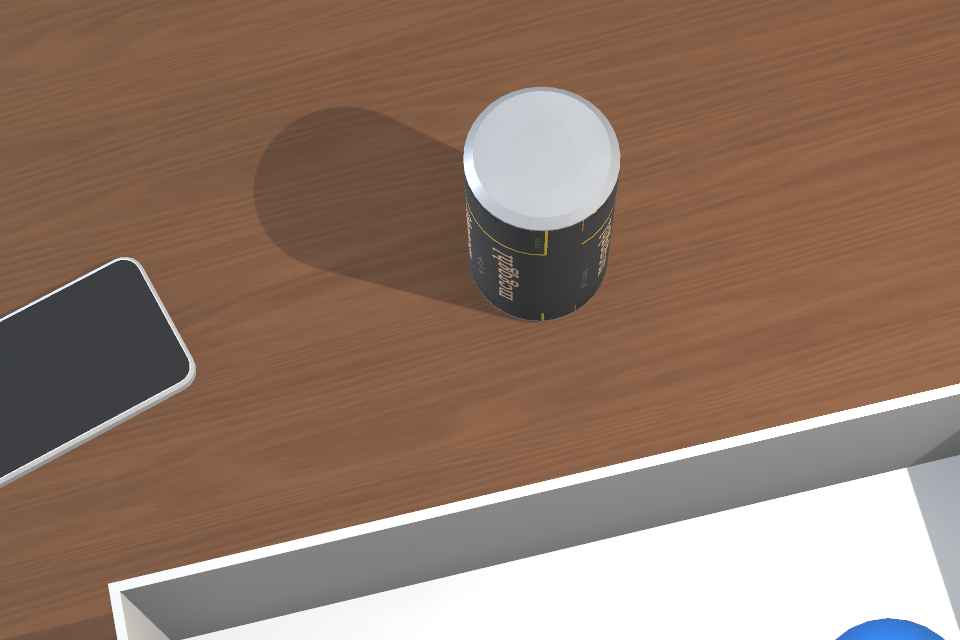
Input: So how far is the spot at pixel (6, 195) from the can @ (540, 201)?
Options: 292 mm | 539 mm
Output: 292 mm
Input: Need depth of the spot at pixel (535, 141) from the camera.
Options: 774 mm | 492 mm | 312 mm
Output: 774 mm
Input: Tell me how far into the scene the can @ (540, 201) sits, measured from the camera.
Options: 1570 mm | 765 mm
Output: 765 mm
Input: Compute the depth of the spot at pixel (23, 189) in camera coordinates.
Options: 1586 mm | 905 mm | 516 mm
Output: 905 mm
Input: What's the range from the camera to the spot at pixel (385, 448)?
Options: 1788 mm | 858 mm
Output: 858 mm
